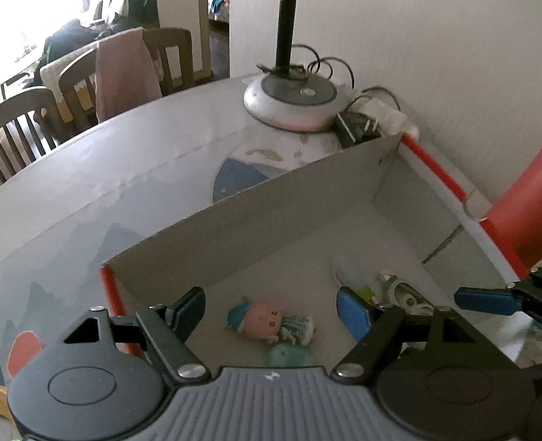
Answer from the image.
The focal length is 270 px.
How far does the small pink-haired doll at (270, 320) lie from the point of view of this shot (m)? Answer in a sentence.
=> The small pink-haired doll at (270, 320) lies at roughly 0.207m from the camera.
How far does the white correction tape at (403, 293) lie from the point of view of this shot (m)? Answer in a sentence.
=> The white correction tape at (403, 293) lies at roughly 0.239m from the camera.
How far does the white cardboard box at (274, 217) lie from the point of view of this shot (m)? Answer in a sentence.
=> The white cardboard box at (274, 217) lies at roughly 0.221m from the camera.
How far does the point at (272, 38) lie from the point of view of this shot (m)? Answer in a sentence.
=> The point at (272, 38) lies at roughly 0.683m from the camera.
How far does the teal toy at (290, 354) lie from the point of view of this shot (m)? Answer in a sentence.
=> The teal toy at (290, 354) lies at roughly 0.198m from the camera.
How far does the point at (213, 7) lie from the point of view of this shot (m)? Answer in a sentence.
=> The point at (213, 7) lies at roughly 2.621m from the camera.
